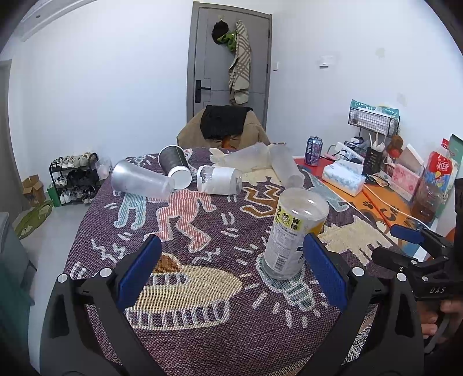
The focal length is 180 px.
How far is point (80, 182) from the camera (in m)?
1.408
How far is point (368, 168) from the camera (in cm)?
65.2
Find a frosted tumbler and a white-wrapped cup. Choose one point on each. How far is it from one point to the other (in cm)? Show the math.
Frosted tumbler: at (129, 178), depth ≈ 38.2 cm
White-wrapped cup: at (213, 180), depth ≈ 41.5 cm
Gap across the image ≈ 20.5 cm
Depth gap = 41.5 − 38.2 = 3.3 cm
Straight-line distance = √(gap across the image² + depth gap²) = √(20.5² + 3.3²) = 20.8 cm
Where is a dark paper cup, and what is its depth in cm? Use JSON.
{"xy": [172, 162], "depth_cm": 45.2}
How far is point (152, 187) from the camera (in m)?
0.389
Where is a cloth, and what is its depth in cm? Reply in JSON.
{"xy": [240, 69], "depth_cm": 147.0}
